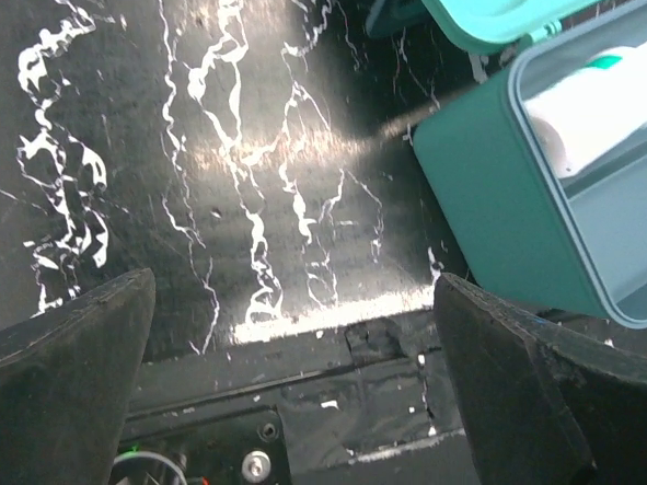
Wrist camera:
- Suppose a sheet of paper hides the photo's right half. Would most of the lid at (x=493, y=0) be hidden?
= yes
- If this photo were rotated a quarter turn clockwise, would the lid end up above or below the bottle at (x=609, y=99)?
= above
